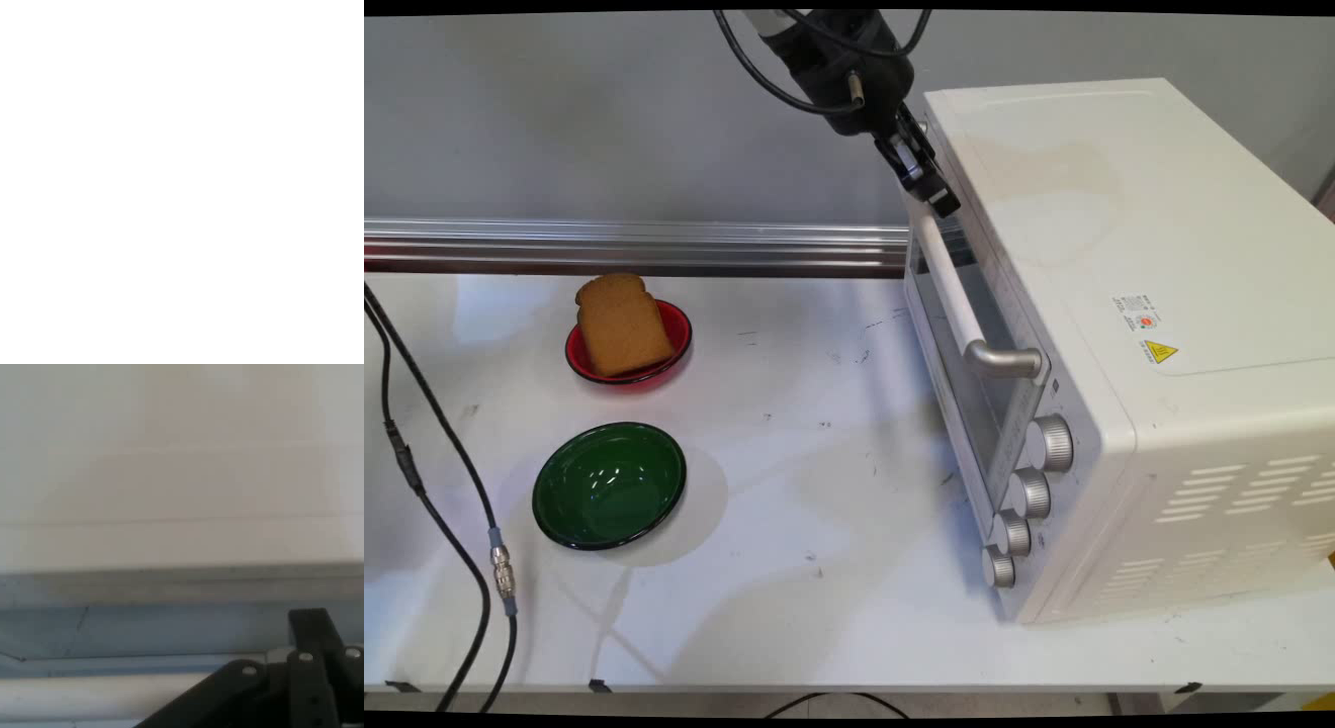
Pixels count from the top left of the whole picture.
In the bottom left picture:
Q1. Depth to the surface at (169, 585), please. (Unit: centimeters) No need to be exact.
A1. 22 cm

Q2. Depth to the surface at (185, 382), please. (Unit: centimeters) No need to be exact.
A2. 23 cm

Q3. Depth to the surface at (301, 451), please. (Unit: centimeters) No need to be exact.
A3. 22 cm

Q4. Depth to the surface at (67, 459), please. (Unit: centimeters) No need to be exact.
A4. 23 cm

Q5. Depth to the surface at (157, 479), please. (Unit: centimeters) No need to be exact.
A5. 22 cm

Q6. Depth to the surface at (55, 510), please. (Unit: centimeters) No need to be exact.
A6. 22 cm

